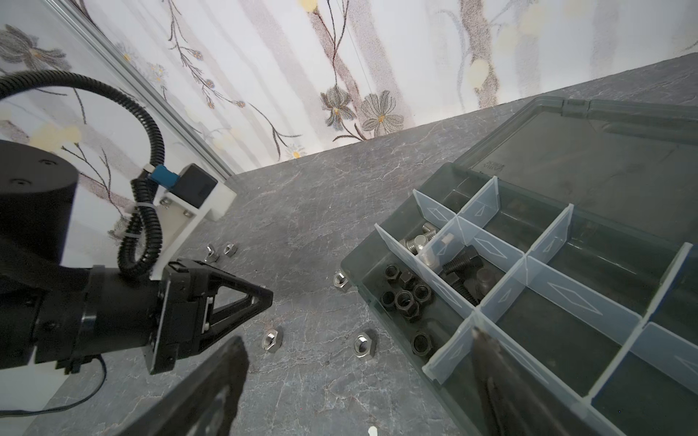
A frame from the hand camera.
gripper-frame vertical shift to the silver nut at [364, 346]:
Down 0.16 m.
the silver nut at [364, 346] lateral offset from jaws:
Right 0.01 m.
